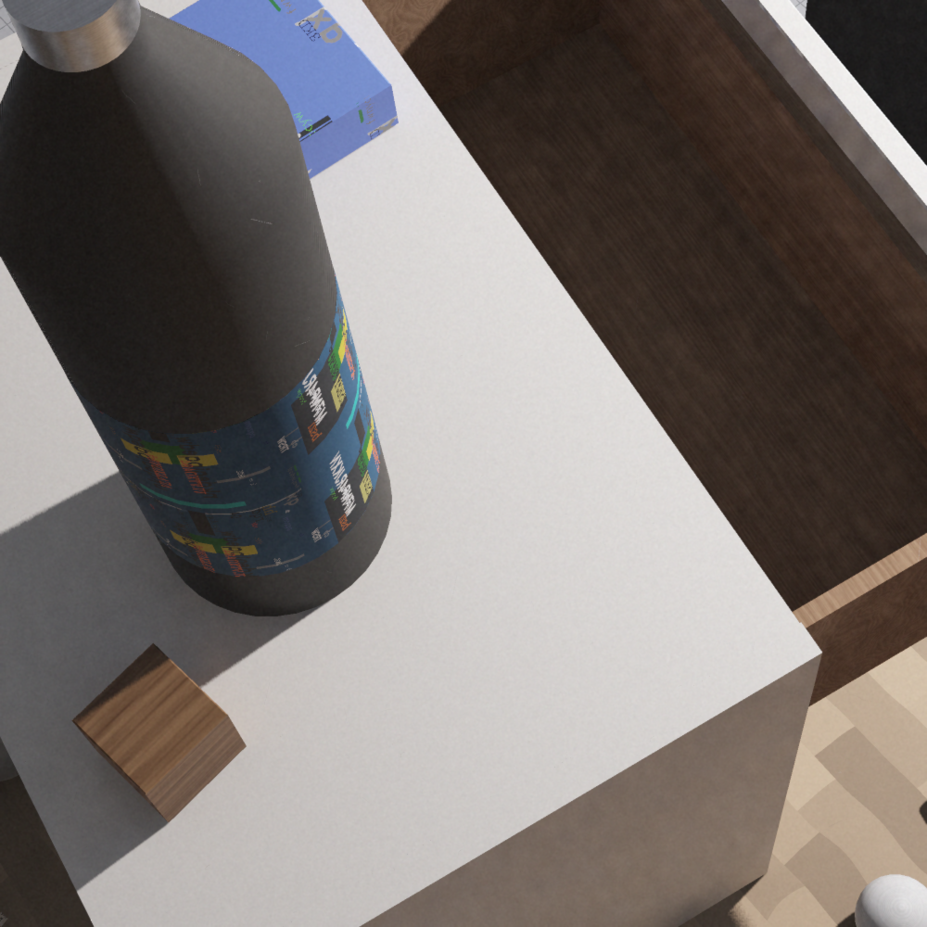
Operator: what depth is the cube at [160, 731] at
Answer in a sentence.
Robot: In this image, the depth of the cube at [160, 731] is roughly 68.6 cm.
Operator: What's the depth of the point at [615, 511] in this frame? Answer in a sentence.
Robot: The point at [615, 511] appears at a camera distance of 74.8 cm.
Operator: For this image, determine the depth of the bottle at [192, 298]. Tell me briefly.
Robot: The scene depth at the bottle at [192, 298] is 53.3 cm.
Operator: How far into the scene is the point at [742, 894], counting from the camera? Answer in a sentence.
Robot: The range from the camera to the point at [742, 894] is 101.6 cm.
